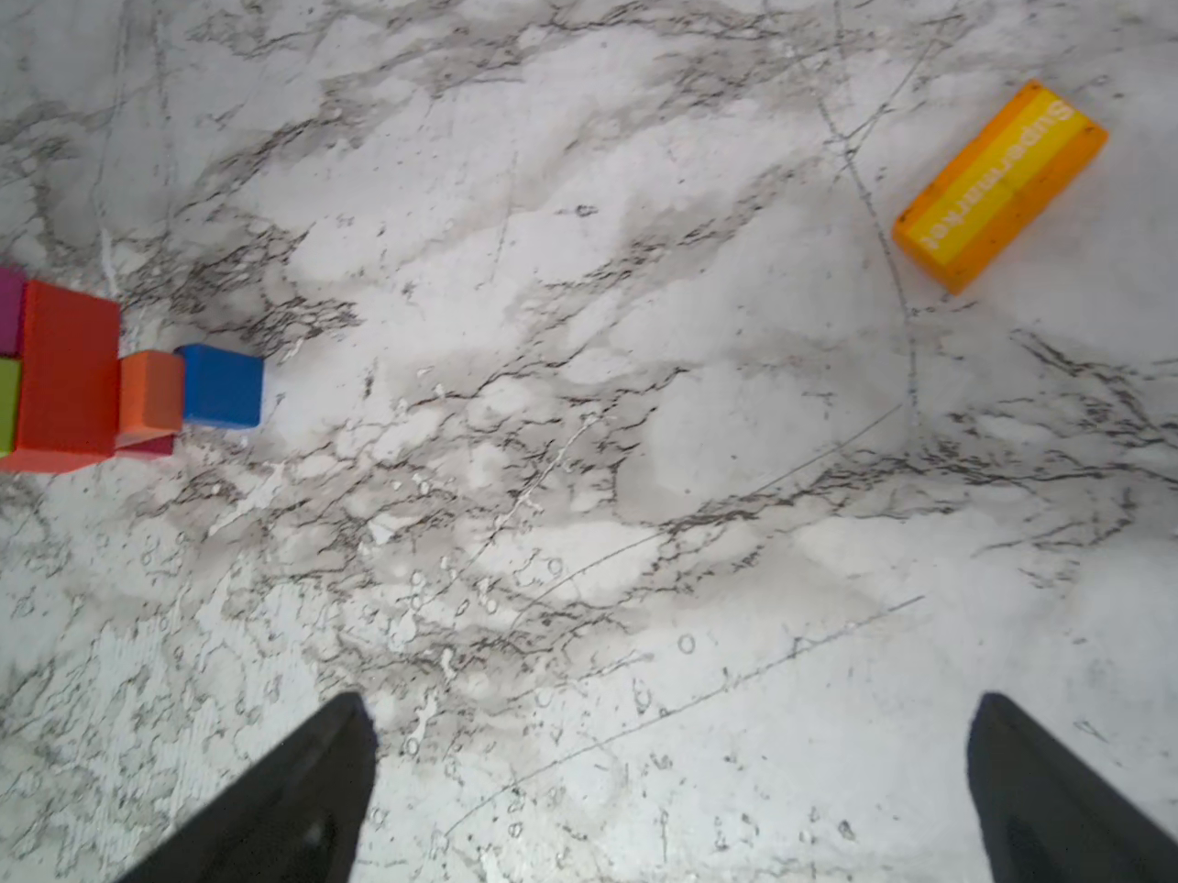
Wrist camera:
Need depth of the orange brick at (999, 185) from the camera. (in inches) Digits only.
7.2
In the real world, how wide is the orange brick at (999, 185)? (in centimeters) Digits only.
2.9
